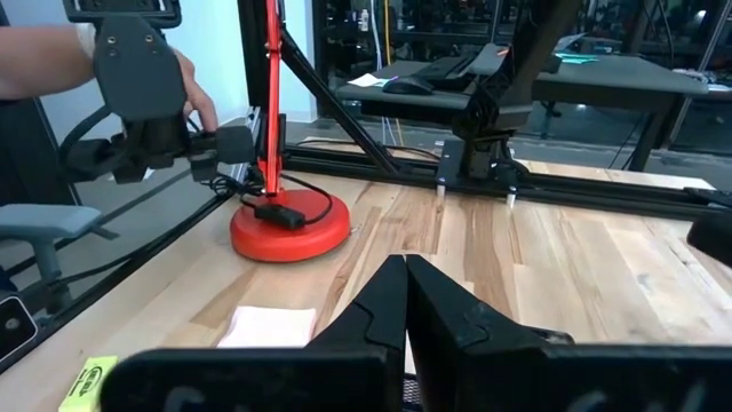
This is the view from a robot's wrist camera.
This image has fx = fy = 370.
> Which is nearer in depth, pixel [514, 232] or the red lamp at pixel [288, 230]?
The red lamp at pixel [288, 230]
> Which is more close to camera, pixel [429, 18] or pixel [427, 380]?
Pixel [427, 380]
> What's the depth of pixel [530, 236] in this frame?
~0.492 m
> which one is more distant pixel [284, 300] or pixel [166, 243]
Pixel [166, 243]
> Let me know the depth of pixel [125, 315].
~0.347 m
